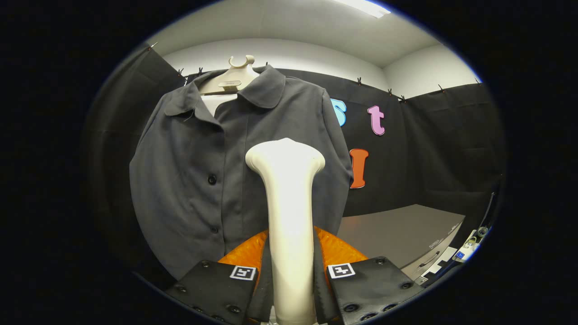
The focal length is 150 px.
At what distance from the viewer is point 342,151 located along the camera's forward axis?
10.10 inches

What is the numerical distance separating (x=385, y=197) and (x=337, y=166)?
1206 millimetres

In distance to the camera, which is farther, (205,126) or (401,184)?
(401,184)

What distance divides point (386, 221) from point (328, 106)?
45.5cm

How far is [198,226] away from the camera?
0.677ft

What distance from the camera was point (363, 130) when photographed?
1.071 metres

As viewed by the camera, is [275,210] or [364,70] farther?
[364,70]

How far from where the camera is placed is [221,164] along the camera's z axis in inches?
8.76

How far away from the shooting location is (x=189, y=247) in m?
0.195

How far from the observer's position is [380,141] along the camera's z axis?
1104mm

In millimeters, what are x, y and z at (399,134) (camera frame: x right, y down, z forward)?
(1041, -377, 1137)

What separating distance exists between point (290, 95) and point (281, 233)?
0.896 feet

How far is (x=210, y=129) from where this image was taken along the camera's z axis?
0.218m

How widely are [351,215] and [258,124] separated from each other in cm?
113.3

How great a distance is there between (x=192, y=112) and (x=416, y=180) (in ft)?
5.316

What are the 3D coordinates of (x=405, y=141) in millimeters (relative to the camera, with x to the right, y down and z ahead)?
(1125, -303, 1144)

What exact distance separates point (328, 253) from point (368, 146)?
1.188m

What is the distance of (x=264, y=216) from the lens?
232 mm

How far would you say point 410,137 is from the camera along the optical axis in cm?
111.5

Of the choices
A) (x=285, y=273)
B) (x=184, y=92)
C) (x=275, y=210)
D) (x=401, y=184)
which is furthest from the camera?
(x=401, y=184)

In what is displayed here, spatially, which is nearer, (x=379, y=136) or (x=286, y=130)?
(x=286, y=130)

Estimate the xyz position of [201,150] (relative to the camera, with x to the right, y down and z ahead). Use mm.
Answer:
(-156, -35, 216)

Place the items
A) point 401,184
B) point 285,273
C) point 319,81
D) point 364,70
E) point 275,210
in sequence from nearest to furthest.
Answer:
point 285,273, point 275,210, point 319,81, point 401,184, point 364,70
